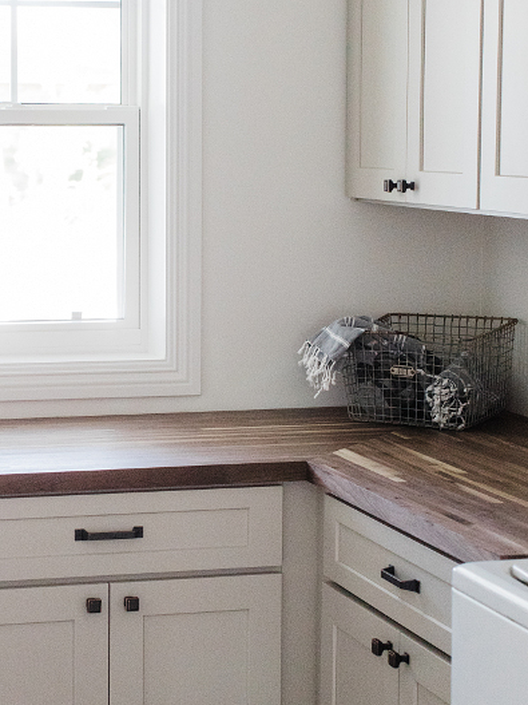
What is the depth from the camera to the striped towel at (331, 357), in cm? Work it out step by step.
Edge pixels: (376, 323), (314, 396)
True size across the view ≈ 21.1 cm
Apparent size = sqrt((376 - 314)^2 + (396 - 323)^2) = 96 px
Focal length ≈ 1350 px
Depth = focal length * true size / apparent size = 1350 * 21.1 / 96 = 296.7 cm
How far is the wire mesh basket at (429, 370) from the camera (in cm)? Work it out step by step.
Edge pixels: (342, 370), (511, 370)
True size across the view ≈ 36.6 cm
Apparent size = 511 - 342 = 169 px
Depth = focal length * true size / apparent size = 1350 * 36.6 / 169 = 292.4 cm
